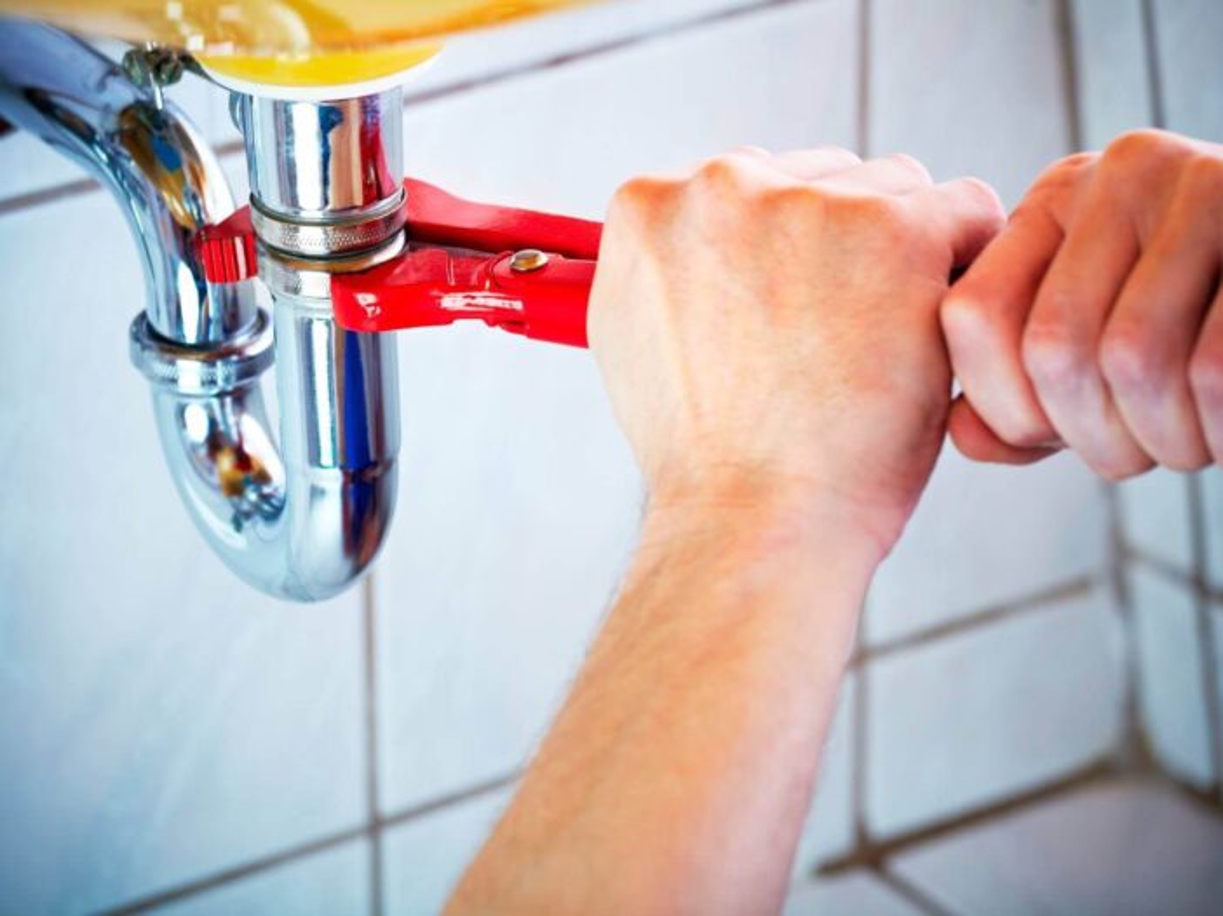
### In three-dimensional space, how far apart are the red pipe wrench at pixel (x=450, y=269) and the knurled nut at pixel (x=330, y=230) in cm? Digits only.
3.5

### Roughly how long would you say the knurled nut at pixel (x=330, y=230) is in cm? Digits only.
4.0

